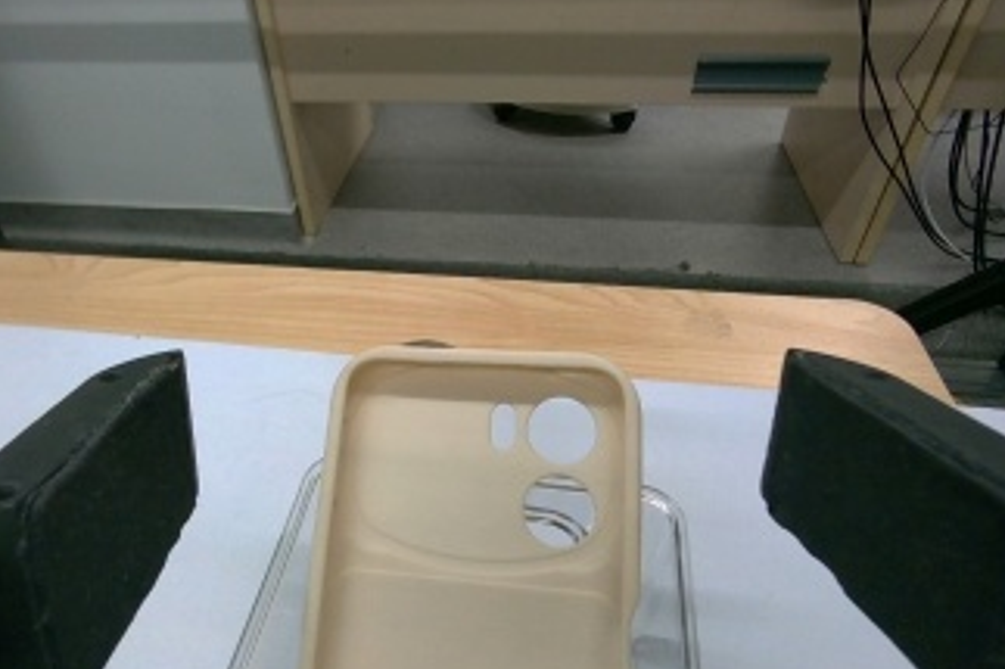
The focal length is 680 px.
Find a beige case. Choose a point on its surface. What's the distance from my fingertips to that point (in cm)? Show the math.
Where the fingertips would meet: at (475, 377), depth ≈ 11.2 cm
Beige case: at (465, 617), depth ≈ 16.7 cm
Forward = object depth − fingertip depth = 16.7 − 11.2 = 5.5 cm
Right of the fingertips ≈ 0.2 cm
Down from the fingertips ≈ 6.3 cm
Distance = √(forward² + right² + down²) = √(5.5² + 0.2² + 6.3²) = 8.4 cm
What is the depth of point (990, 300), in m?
1.00
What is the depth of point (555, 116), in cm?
202.2
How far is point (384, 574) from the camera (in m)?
0.17
